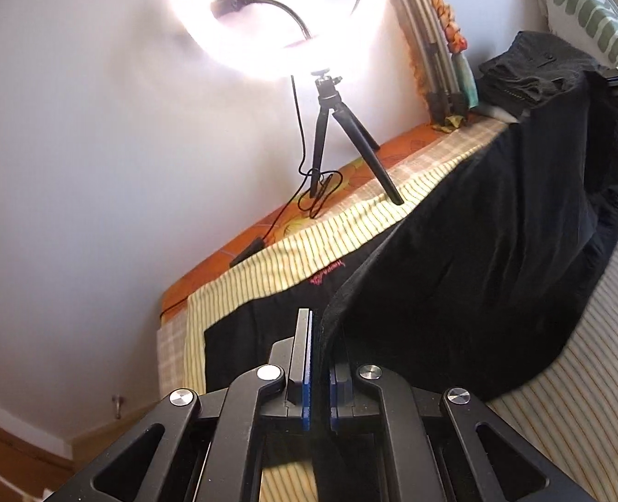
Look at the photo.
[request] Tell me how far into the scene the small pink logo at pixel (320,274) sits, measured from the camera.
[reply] Around 34.5 cm
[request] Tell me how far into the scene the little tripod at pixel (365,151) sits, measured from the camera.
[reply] Around 36.3 cm
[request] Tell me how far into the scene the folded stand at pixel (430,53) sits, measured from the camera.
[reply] Around 36.3 cm
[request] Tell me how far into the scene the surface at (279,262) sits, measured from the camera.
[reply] Around 39.3 cm
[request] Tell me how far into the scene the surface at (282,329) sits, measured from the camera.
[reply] Around 31.2 cm
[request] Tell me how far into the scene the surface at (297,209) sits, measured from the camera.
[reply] Around 47.0 cm
